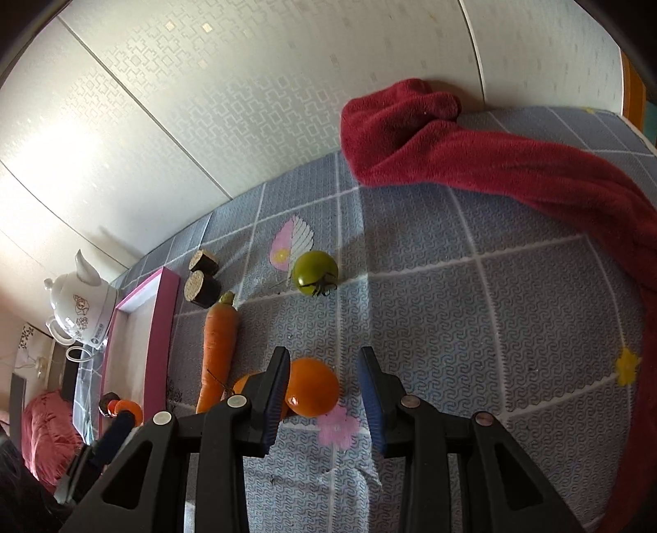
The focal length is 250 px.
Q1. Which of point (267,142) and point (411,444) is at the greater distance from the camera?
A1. point (267,142)

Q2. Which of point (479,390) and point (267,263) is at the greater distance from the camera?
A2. point (267,263)

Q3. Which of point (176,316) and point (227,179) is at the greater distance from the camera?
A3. point (227,179)

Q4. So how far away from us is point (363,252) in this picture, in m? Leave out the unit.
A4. 0.193

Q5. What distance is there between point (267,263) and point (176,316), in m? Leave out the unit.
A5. 0.145

